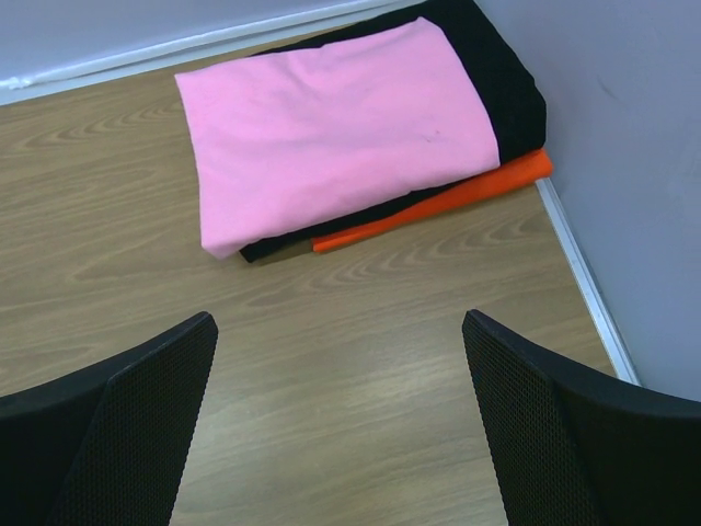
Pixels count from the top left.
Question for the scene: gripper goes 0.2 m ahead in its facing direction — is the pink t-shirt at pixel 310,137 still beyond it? Yes.
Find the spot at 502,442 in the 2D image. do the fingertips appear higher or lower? Higher.
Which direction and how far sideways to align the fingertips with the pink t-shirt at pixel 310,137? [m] 0.029 left
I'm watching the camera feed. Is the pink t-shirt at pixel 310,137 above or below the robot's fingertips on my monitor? Above.
